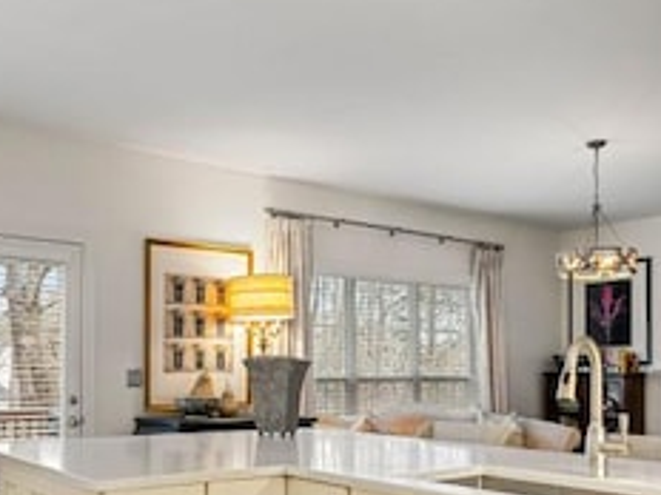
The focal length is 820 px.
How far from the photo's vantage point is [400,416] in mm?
5184

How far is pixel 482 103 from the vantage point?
4.65 meters

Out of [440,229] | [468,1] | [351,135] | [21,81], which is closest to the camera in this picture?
[468,1]

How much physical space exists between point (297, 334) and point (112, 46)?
2.90 meters

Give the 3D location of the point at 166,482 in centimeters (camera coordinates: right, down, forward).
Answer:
(-42, 60, 200)

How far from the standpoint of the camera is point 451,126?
5044 mm

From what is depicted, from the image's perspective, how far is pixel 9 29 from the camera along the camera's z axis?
356cm

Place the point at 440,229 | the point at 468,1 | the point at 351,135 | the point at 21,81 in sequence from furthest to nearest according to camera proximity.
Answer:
1. the point at 440,229
2. the point at 351,135
3. the point at 21,81
4. the point at 468,1

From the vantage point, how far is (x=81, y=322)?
16.5 ft

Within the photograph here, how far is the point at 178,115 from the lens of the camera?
15.5ft

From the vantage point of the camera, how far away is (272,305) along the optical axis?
5279 millimetres

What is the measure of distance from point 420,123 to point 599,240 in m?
3.75

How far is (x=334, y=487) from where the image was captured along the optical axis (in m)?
2.09

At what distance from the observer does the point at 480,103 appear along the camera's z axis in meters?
4.64

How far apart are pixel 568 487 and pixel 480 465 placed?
291 millimetres

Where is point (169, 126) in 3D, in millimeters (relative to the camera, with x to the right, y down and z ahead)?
(-977, -694, 4939)

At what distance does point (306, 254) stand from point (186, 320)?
1138 mm

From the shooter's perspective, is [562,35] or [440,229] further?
[440,229]

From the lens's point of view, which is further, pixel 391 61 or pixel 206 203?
pixel 206 203

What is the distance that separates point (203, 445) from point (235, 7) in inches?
69.6

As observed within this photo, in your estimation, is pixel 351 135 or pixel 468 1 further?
pixel 351 135

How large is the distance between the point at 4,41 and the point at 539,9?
2286 millimetres

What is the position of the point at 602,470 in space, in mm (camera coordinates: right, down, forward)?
(689, 580, 2078)
